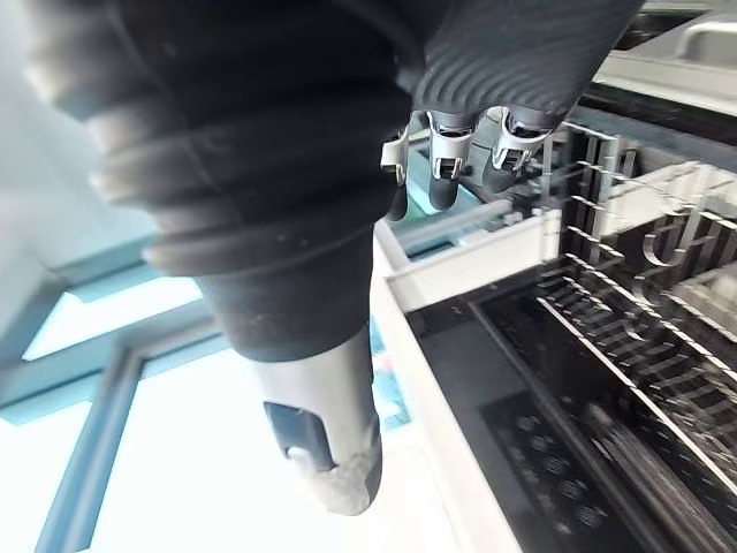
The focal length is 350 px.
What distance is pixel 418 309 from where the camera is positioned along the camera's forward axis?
59.3 centimetres

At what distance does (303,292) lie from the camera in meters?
0.06

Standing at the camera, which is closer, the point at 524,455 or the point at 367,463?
the point at 367,463

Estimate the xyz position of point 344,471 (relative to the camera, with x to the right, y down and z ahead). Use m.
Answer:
(-0.003, 0.041, 0.079)

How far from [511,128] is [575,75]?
53 millimetres

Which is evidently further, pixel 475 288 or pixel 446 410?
pixel 475 288

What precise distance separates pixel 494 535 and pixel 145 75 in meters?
0.40

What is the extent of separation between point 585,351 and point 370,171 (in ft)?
1.70

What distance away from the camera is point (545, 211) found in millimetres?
474

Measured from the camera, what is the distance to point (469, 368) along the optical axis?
0.49m

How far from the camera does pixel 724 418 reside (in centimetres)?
36.5

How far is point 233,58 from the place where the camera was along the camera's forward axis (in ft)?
0.14

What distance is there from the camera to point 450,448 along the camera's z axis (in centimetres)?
37.9

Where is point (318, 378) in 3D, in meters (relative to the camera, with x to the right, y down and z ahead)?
(-0.009, 0.018, 0.072)

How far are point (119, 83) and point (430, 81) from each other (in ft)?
0.22

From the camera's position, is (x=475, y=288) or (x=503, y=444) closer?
(x=503, y=444)

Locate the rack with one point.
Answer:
(646, 264)

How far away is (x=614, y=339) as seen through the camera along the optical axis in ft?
1.51
